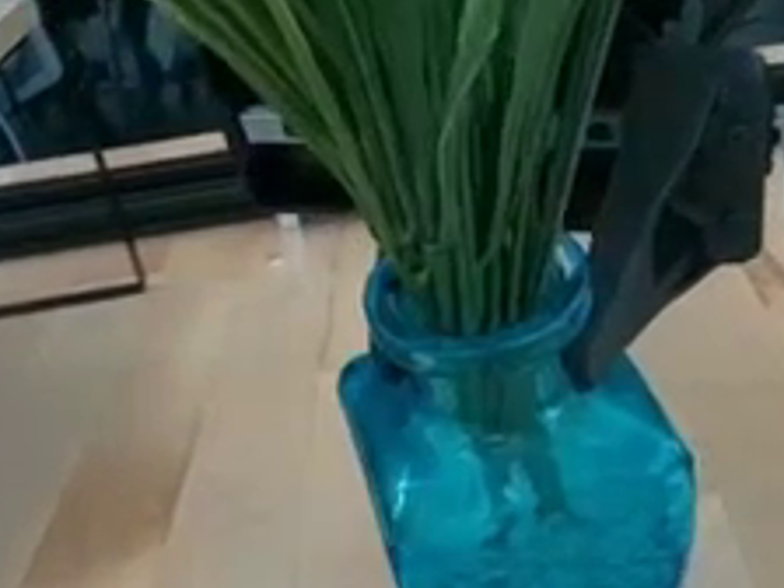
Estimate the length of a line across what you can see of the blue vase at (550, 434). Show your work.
Real size ≈ 6.3 cm
Edge pixels: (384, 525), (645, 383)
Apparent size = √((645 - 384)² + (525 - 383)²) = 297 px
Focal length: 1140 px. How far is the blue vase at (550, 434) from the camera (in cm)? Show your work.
Distance = focal length × real size / apparent size = 1140 × 6.3 / 297 = 24.2 cm
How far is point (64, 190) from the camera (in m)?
0.668
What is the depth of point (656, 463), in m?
0.238
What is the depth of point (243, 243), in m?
0.612
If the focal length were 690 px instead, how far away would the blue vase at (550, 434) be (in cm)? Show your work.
Distance = focal length × real size / apparent size = 690 × 6.3 / 297 = 14.6 cm
